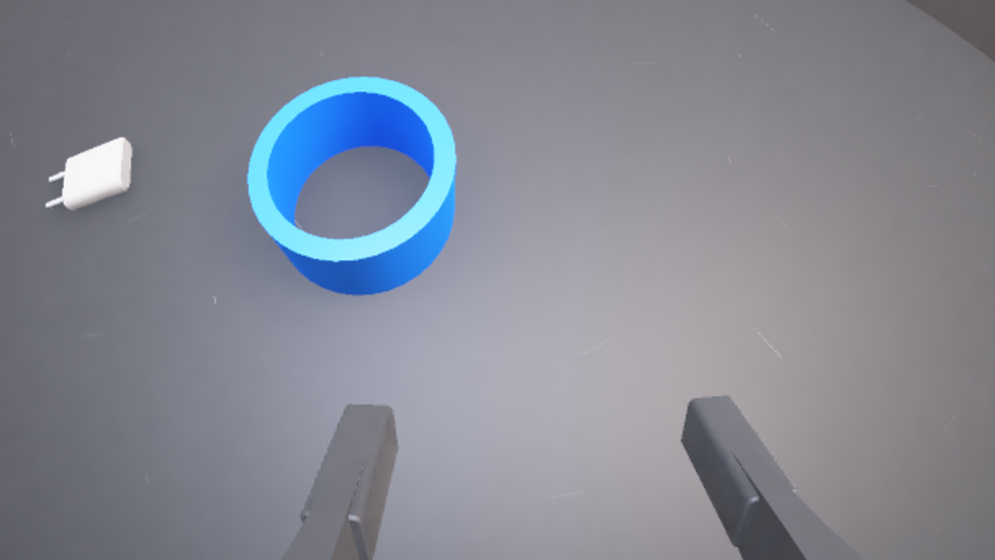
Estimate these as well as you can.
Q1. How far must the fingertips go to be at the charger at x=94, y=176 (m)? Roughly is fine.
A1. 0.30 m

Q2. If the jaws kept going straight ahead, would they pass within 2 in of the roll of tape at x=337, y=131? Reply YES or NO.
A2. NO

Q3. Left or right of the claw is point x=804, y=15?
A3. Right

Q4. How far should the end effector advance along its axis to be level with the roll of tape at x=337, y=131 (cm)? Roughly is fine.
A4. 18 cm

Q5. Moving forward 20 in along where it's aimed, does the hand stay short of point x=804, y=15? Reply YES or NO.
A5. NO

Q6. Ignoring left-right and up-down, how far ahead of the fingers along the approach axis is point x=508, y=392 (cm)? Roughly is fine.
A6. 12 cm

